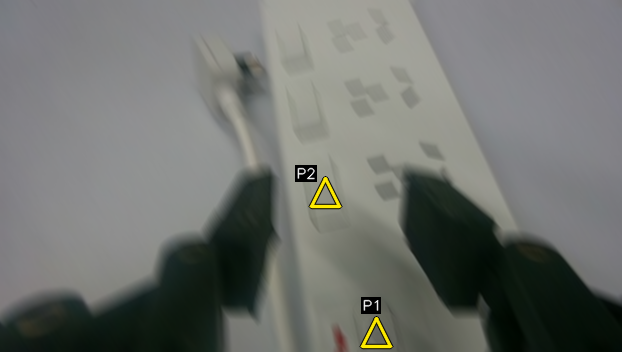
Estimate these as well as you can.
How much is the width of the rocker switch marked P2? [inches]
0.5 inches
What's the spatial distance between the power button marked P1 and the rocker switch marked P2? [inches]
2.2 inches
